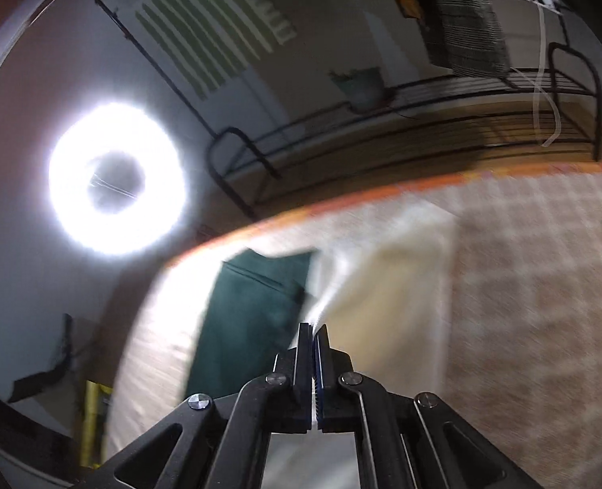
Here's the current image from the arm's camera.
Depth difference? the spot at pixel 400,195 vs. the spot at pixel 391,262. Use inches. Digits only.
Answer: 1.8
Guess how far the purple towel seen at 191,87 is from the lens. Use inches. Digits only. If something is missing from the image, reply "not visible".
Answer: not visible
Do you see a black metal rack anywhere?
Answer: yes
